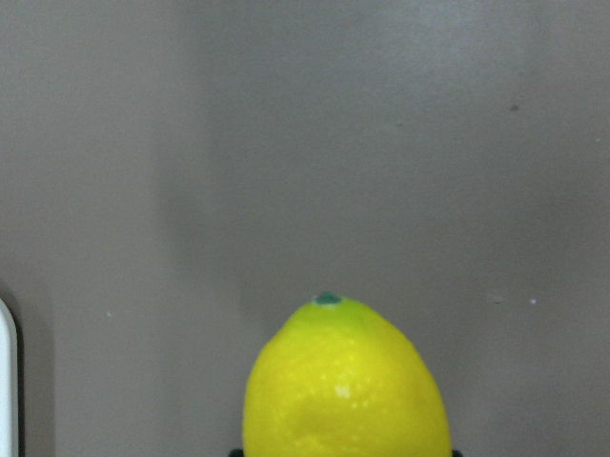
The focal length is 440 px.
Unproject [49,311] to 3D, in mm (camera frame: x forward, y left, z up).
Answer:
(256, 149, -49)

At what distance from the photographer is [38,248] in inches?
10.07

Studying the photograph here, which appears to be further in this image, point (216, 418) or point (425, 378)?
point (216, 418)

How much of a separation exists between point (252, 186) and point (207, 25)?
0.090m

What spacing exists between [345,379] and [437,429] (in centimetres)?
3.3

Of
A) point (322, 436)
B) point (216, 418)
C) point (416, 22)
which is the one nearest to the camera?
point (322, 436)

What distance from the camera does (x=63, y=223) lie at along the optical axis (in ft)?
0.830

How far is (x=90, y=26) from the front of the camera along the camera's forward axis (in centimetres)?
24.7

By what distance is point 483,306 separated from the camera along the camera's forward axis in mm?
217

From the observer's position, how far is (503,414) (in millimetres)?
217

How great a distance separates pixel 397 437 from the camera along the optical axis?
118 mm

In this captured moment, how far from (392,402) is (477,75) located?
166 millimetres

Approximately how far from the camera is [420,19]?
21.9cm

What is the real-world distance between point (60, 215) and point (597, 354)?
29.2cm

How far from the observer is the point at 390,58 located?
0.727 ft

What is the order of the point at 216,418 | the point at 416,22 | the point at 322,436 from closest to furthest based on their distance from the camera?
the point at 322,436
the point at 416,22
the point at 216,418

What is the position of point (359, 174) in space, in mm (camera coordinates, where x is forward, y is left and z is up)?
(225, -27, 27)

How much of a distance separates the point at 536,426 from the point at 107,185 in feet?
0.843

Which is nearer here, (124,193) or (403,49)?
(403,49)

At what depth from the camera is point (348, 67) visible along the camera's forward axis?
0.225m

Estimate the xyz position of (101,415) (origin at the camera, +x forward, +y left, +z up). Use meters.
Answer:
(0.252, 0.117, -0.108)

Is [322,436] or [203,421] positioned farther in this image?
[203,421]
